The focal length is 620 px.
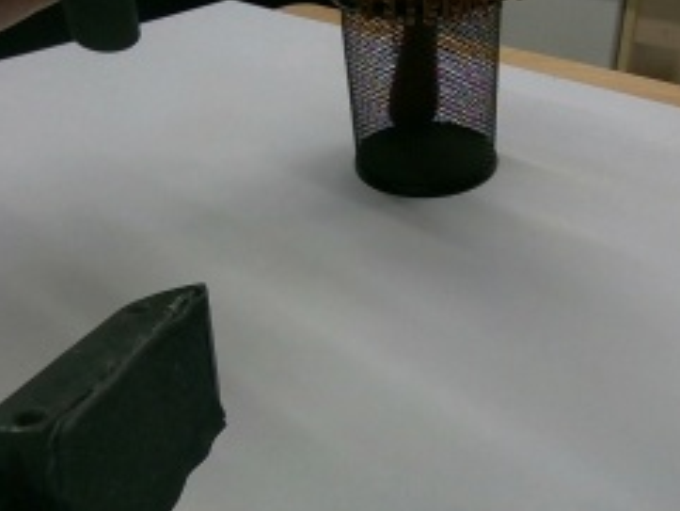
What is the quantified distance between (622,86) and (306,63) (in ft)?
0.849

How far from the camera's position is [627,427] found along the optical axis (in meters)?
0.196

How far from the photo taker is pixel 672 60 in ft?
5.279

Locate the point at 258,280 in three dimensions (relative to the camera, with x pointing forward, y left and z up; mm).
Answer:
(286, 35, -12)

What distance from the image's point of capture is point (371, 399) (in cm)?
22.1

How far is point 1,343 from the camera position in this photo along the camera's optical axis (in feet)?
0.889

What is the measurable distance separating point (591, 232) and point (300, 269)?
142 millimetres

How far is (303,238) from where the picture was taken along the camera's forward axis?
12.21 inches

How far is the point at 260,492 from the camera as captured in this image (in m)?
0.197

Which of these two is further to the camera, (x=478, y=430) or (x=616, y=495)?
(x=478, y=430)

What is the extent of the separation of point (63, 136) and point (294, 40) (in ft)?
0.742

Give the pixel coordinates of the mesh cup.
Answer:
(424,94)

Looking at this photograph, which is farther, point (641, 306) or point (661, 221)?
point (661, 221)

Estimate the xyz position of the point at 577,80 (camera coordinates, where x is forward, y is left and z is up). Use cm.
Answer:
(48.3, -19.5, 14.4)

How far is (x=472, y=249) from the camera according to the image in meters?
0.288

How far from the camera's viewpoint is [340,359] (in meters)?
0.240

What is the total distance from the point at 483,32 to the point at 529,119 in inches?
4.73

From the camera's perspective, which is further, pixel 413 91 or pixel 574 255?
pixel 413 91
